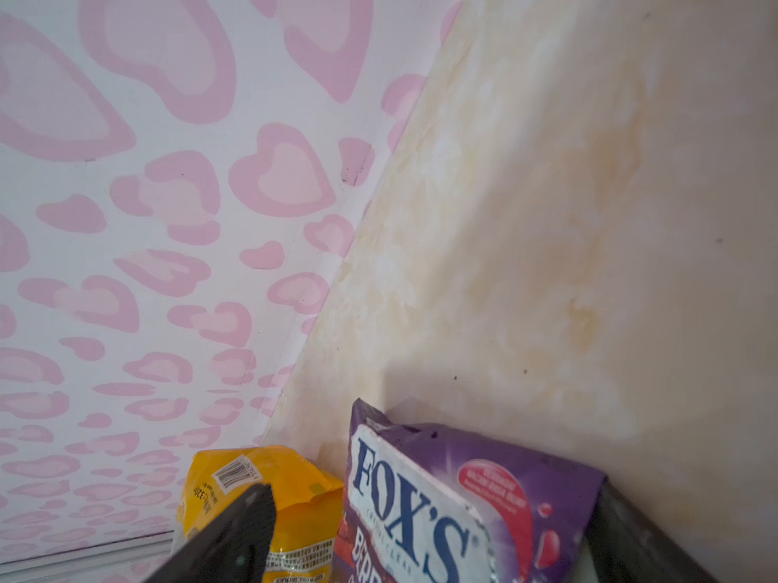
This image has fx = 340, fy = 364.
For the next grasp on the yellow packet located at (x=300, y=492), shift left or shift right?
The answer is left.
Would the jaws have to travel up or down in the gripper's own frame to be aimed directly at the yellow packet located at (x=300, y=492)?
To aim directly at the yellow packet located at (x=300, y=492), the end effector must shift, in its own frame, down.
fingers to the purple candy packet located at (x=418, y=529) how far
It's 28 millimeters.
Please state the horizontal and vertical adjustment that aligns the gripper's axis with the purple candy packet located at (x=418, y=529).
You'd move 2 millimeters to the left and 26 millimeters down.
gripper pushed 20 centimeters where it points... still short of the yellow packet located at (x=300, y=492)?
No.
